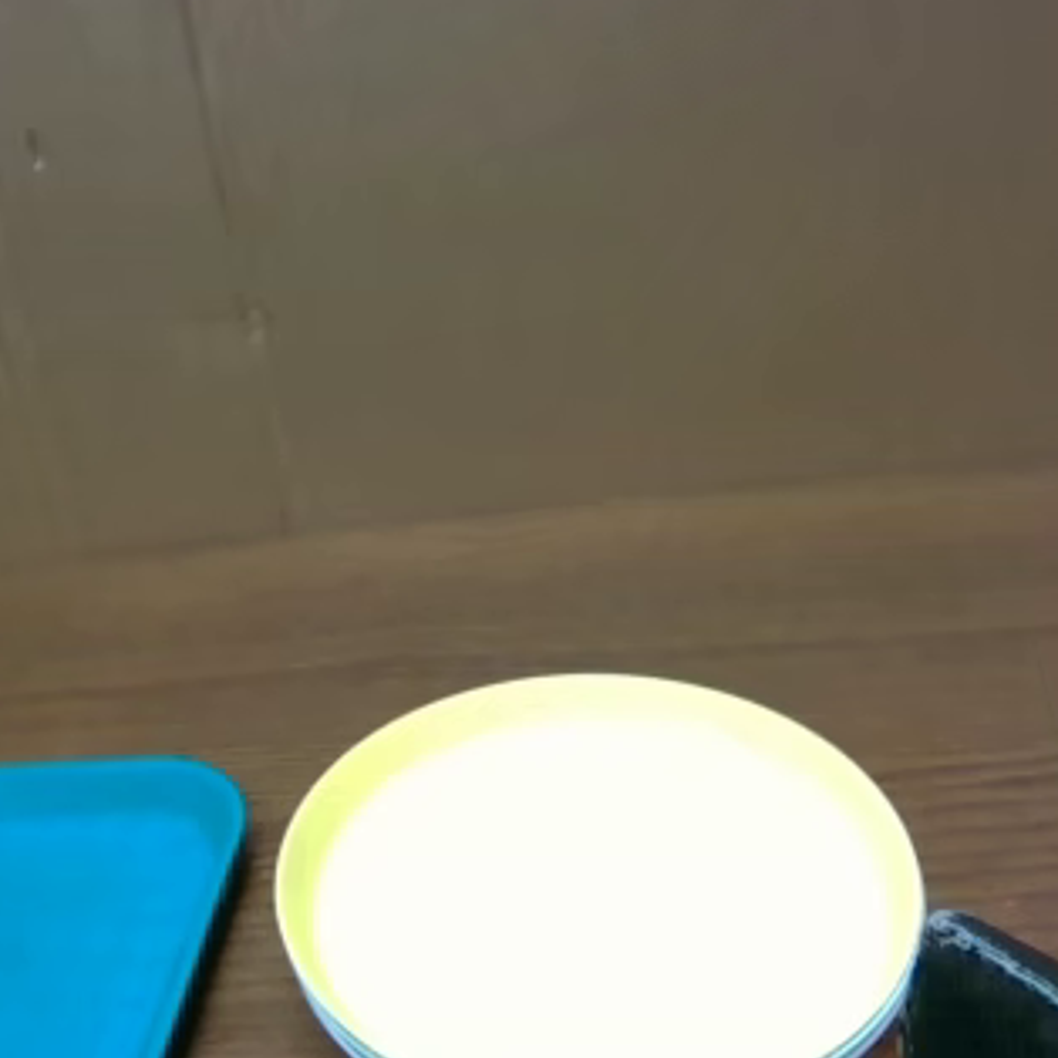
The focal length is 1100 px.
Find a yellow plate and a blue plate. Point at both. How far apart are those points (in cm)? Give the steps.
Yellow plate: pixel (601, 904), depth ≈ 32.8 cm
Blue plate: pixel (25, 881), depth ≈ 39.6 cm
Gap across the image ≈ 19.6 cm
Depth gap = 39.6 - 32.8 = 6.8 cm
Distance = √(gap across the image² + depth gap²) = √(19.6² + 6.8²) = 20.7 cm
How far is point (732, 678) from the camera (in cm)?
43.7
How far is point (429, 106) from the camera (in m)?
0.540
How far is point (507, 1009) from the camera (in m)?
0.301
